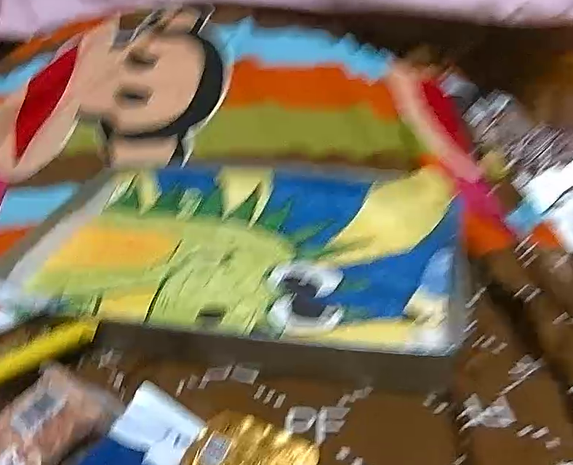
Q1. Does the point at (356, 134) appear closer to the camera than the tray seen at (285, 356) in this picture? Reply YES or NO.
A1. NO.

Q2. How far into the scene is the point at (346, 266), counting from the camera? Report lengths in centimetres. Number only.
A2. 43.4

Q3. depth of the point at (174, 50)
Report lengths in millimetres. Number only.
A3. 717

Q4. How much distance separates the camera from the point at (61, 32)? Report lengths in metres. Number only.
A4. 0.780

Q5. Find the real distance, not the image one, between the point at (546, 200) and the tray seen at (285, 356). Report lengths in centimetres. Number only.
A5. 33.6

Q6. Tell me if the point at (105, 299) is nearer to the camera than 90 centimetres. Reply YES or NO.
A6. YES.

